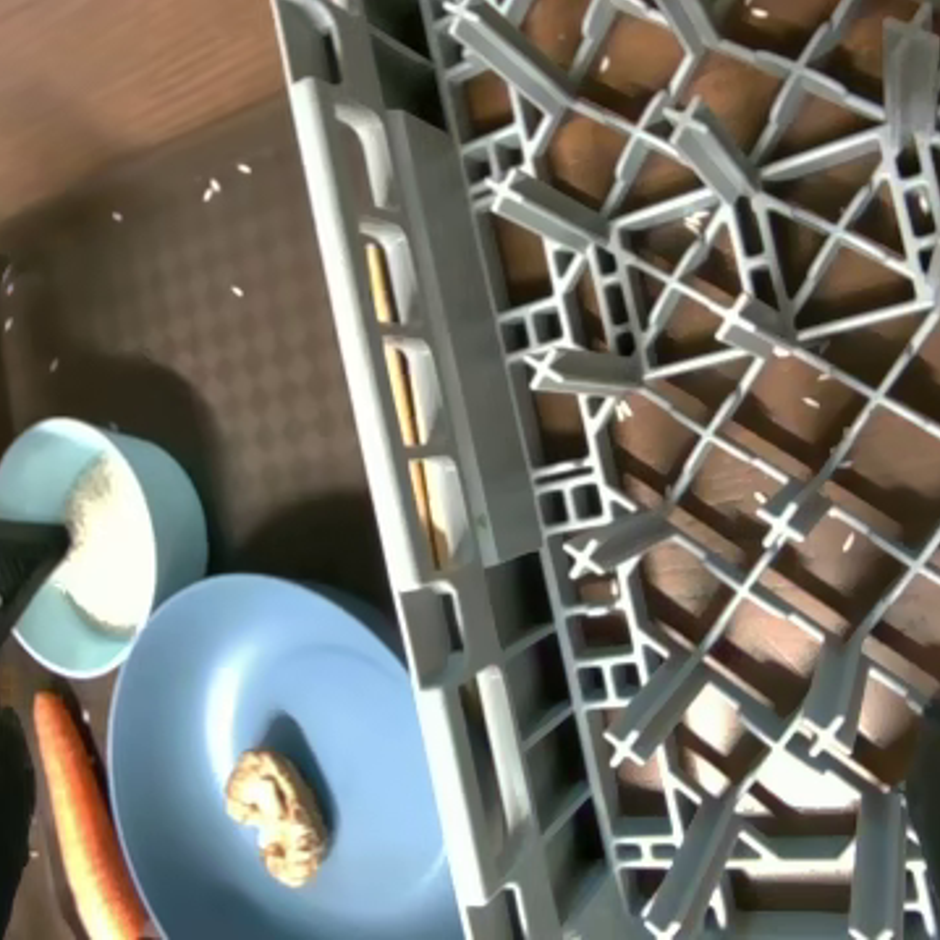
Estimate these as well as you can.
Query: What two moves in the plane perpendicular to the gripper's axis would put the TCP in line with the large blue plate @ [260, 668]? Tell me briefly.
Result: The gripper should go 10 centimeters left and 18 centimeters down.
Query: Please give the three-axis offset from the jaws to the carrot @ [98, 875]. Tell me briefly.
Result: Approximately 20 centimeters left, 31 centimeters down and 24 centimeters forward.
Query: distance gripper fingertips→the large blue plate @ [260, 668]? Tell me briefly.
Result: 32 centimeters.
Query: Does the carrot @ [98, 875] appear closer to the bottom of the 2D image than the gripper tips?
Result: Yes.
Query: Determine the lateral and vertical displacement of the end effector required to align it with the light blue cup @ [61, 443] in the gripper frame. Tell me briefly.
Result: Go 21 centimeters left and 10 centimeters down.
